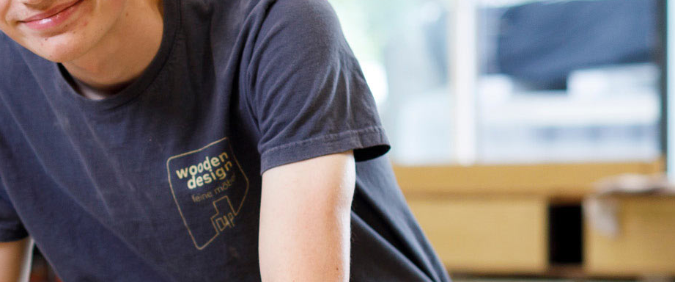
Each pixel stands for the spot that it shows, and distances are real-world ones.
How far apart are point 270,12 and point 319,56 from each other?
95 mm

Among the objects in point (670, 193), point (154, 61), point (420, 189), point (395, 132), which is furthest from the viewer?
point (395, 132)

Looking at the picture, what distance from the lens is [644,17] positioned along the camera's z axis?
6.02m

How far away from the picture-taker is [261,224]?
4.31ft

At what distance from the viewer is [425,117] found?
6.55 meters

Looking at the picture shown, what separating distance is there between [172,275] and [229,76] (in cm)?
24

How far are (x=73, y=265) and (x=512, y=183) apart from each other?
262 cm

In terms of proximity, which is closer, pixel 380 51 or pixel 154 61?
pixel 154 61

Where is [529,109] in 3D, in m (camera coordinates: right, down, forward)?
(0.91, -0.15, 6.40)

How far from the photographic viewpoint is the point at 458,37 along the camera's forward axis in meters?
6.41

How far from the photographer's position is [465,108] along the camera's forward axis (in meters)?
6.43

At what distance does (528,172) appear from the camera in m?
4.00

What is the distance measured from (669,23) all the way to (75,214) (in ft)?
15.6

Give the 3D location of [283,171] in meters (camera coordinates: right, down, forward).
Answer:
(-0.05, 0.03, 1.27)

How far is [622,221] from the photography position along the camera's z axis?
3.58 m

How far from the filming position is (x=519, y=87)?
6400 millimetres

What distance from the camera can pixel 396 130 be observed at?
6.60 m

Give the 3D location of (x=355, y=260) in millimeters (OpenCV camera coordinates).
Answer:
(19, 130, 1444)

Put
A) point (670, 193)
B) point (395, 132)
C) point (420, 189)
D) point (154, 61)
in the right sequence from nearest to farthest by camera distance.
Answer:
1. point (154, 61)
2. point (670, 193)
3. point (420, 189)
4. point (395, 132)

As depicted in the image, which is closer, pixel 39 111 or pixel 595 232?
pixel 39 111

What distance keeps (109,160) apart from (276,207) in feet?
0.83

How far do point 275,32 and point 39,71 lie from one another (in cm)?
31

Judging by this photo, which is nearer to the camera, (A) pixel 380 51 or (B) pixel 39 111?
(B) pixel 39 111
